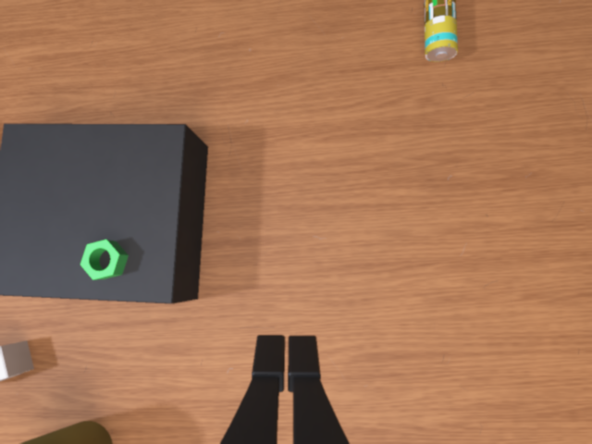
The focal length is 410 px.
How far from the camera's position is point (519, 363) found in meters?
0.326

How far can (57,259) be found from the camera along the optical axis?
1.026 ft

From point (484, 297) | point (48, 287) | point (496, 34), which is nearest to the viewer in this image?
point (48, 287)

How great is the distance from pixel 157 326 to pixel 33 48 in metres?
0.297

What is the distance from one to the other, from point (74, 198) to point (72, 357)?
146 millimetres

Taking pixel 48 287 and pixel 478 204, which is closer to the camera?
pixel 48 287

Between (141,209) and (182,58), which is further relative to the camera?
(182,58)

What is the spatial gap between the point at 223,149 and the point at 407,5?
21.0 cm

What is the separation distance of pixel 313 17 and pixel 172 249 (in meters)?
0.245

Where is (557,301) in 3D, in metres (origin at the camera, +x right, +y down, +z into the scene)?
(0.208, 0.063, 0.329)

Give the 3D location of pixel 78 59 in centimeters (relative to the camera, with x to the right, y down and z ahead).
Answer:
(-20.9, -15.6, 39.8)

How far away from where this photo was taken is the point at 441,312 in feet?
1.105

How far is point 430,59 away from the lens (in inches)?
14.13

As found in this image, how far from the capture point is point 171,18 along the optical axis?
0.394m

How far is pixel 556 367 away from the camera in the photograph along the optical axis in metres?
0.323

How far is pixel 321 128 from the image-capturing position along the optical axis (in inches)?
14.41

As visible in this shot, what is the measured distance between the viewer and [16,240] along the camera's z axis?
318 millimetres
